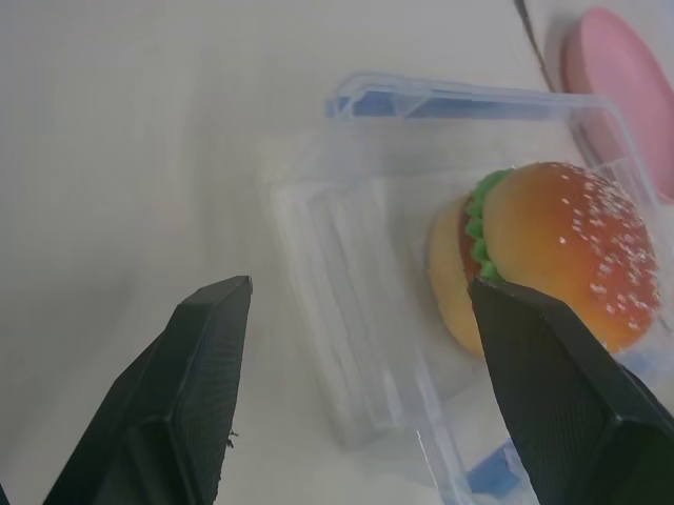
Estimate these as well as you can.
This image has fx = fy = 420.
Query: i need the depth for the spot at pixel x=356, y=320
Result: approximately 17.8 centimetres
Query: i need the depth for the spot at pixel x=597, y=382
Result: approximately 6.1 centimetres
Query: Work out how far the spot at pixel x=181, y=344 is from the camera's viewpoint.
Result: approximately 6.7 centimetres
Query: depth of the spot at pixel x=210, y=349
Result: approximately 7.1 centimetres
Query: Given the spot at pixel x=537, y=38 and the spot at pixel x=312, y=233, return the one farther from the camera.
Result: the spot at pixel x=537, y=38
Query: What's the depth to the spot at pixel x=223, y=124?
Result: approximately 17.2 centimetres
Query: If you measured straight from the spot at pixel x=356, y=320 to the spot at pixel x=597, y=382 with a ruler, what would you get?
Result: approximately 12.2 centimetres
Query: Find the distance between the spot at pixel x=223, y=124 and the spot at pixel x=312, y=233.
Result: approximately 5.8 centimetres
